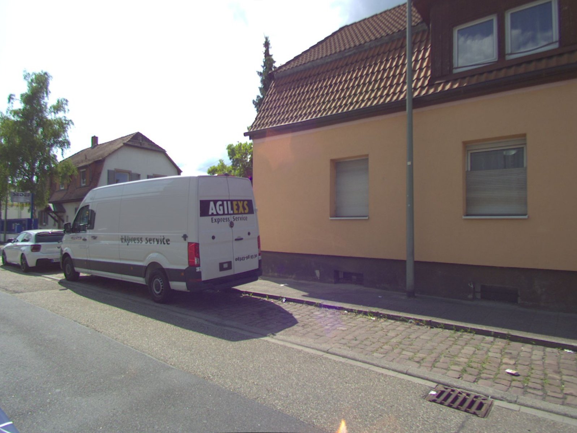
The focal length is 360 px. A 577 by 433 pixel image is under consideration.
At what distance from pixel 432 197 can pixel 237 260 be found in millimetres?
4170

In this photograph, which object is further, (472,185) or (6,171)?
(6,171)

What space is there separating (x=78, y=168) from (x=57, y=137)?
3954 millimetres

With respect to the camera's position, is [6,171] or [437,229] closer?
[437,229]

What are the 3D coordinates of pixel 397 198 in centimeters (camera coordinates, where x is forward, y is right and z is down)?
(802, 235, -38)

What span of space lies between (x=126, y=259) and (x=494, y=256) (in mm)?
7408

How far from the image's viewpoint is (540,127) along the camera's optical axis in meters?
6.60

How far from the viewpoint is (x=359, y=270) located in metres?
8.62

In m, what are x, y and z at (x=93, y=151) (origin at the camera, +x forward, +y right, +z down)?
(34.86, -19.66, -6.36)

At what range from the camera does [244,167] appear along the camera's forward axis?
623 inches

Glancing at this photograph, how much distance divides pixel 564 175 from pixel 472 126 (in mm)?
1697

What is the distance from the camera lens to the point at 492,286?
730 centimetres

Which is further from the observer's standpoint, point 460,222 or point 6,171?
point 6,171

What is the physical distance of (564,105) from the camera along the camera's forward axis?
6.44 meters

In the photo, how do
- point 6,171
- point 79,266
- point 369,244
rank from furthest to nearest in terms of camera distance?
point 6,171, point 79,266, point 369,244

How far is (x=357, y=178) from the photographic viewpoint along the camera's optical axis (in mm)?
8927

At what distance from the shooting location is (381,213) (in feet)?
27.1

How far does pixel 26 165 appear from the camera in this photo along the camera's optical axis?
24.2 m

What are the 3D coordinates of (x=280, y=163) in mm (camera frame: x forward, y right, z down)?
(9975, -240, -1427)

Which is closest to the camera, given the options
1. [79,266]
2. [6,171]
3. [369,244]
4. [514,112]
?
[514,112]

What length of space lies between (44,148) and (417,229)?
2790 centimetres

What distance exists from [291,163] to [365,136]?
2160mm

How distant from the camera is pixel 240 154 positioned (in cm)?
1578
